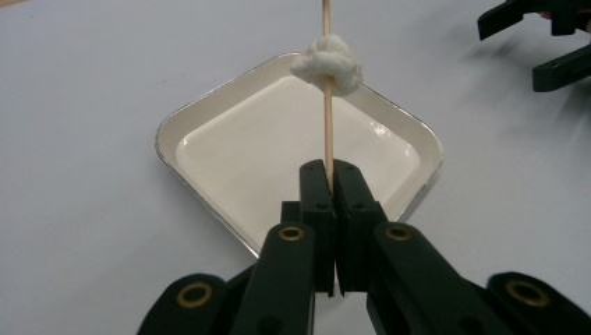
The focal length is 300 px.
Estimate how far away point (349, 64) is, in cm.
12.2
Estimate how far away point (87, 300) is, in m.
0.148
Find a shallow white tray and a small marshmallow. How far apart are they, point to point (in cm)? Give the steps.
Shallow white tray: at (237, 141), depth ≈ 21.3 cm
Small marshmallow: at (326, 59), depth ≈ 11.8 cm
Offset in the image plane ≈ 5.8 cm
Depth offset = 21.3 − 11.8 = 9.5 cm
Straight-line distance = √(offset in the image plane² + depth offset²) = √(5.8² + 9.5²) = 11.1 cm
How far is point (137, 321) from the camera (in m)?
0.145
